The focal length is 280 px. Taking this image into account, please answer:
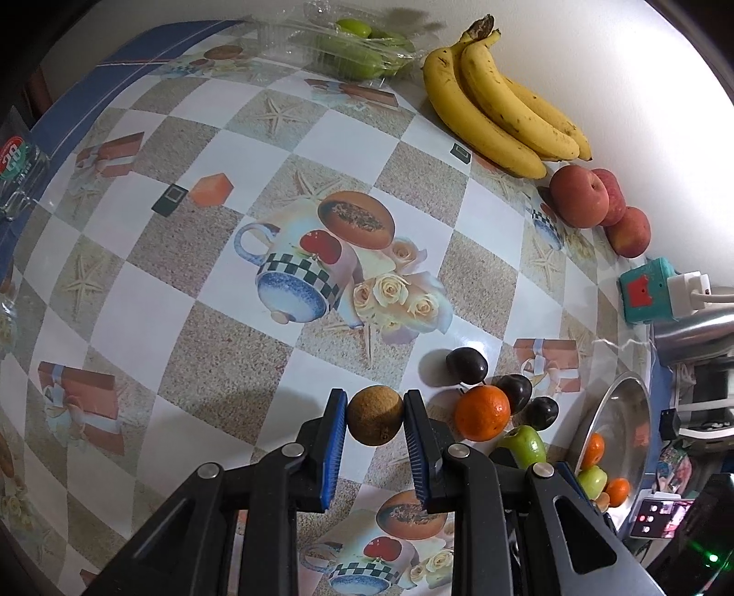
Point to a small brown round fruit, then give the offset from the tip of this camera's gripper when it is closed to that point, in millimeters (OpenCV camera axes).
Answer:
(375,415), offset (2, 2, -22)

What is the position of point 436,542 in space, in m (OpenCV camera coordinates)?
(0.045, 0.154, 0.150)

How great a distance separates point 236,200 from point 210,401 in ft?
0.406

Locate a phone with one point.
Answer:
(656, 518)

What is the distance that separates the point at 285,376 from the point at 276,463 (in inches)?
3.15

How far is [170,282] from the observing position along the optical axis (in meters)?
0.135

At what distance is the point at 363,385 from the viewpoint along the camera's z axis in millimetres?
158

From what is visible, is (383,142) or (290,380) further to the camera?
(383,142)

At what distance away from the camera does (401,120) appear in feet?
0.663

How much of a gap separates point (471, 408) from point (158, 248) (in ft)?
0.700

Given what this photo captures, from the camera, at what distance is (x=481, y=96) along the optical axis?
180 millimetres

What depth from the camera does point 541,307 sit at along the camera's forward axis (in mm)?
206

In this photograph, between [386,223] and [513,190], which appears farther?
[513,190]

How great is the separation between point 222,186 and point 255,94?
0.347 feet

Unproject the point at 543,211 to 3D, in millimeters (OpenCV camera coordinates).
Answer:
(177, -115, 235)

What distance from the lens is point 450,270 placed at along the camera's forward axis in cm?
18.7

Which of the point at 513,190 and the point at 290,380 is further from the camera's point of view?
the point at 513,190

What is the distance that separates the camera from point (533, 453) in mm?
147

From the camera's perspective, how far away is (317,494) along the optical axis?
0.065 metres
